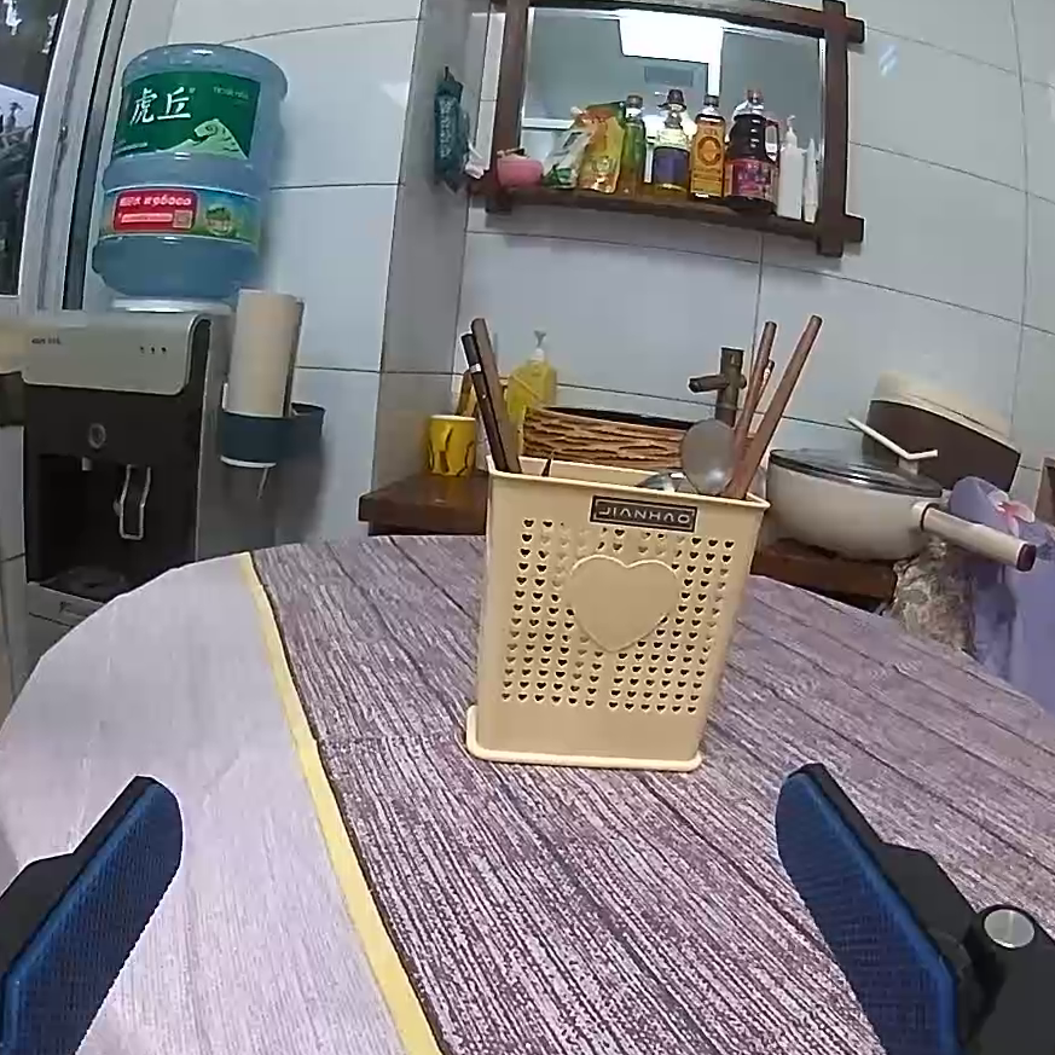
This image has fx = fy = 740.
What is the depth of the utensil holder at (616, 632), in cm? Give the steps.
Real size ~ 12.9 cm
Opposite edges: (483, 606), (731, 630)
Size in pixels = sqrt((731 - 483)**2 + (630 - 606)**2) = 249 px
Distance = focal length * real size / size in pixels = 740 * 12.9 / 249 = 38.3 cm
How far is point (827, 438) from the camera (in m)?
1.31
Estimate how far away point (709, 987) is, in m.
0.23
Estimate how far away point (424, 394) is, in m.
1.30
